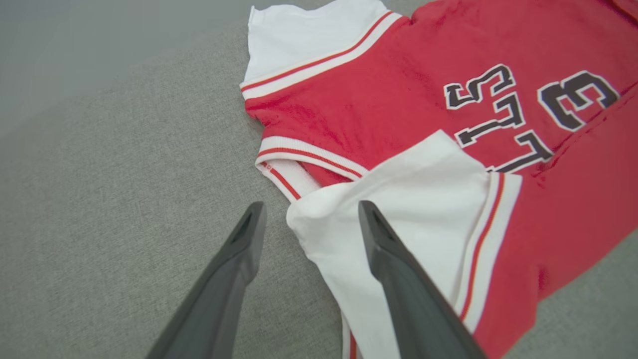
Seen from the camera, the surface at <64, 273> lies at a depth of 0.17 meters.
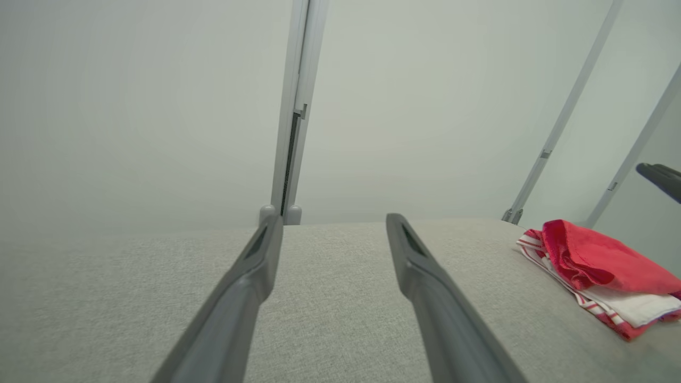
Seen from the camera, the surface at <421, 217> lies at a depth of 0.94 meters.
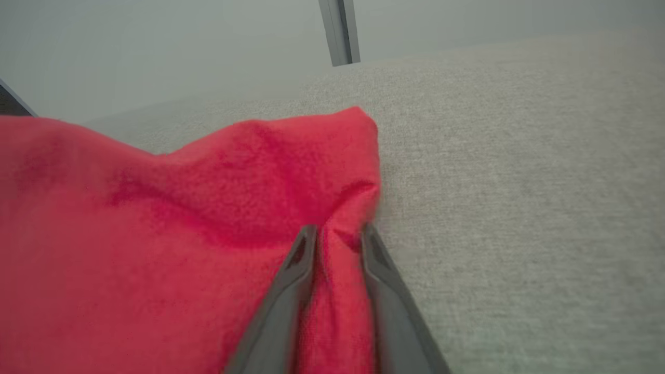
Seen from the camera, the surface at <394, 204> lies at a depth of 0.11 meters.
